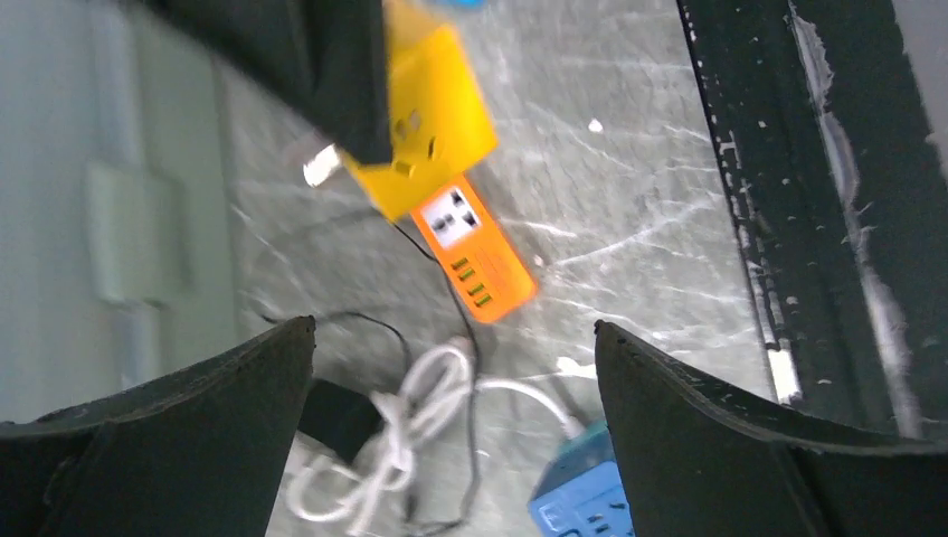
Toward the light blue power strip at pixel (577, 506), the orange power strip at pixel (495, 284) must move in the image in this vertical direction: down.
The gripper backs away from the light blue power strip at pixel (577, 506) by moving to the left.
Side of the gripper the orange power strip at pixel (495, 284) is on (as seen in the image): right
